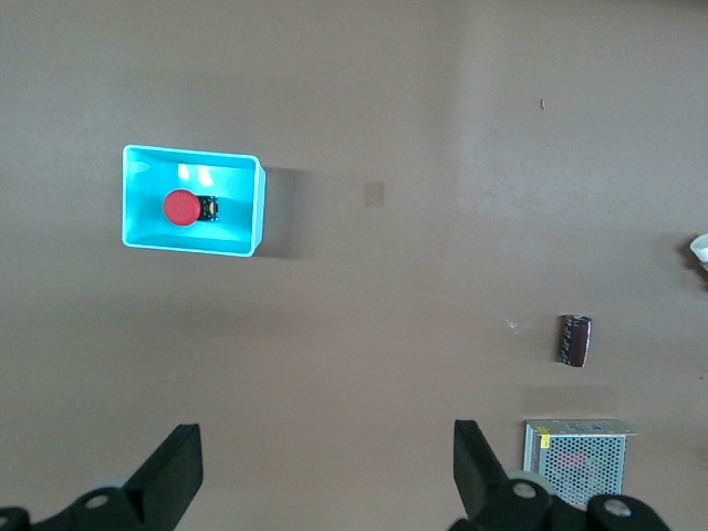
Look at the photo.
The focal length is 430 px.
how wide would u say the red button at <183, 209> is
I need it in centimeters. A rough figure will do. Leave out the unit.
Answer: 4
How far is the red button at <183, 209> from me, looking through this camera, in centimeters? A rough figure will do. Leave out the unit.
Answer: 45
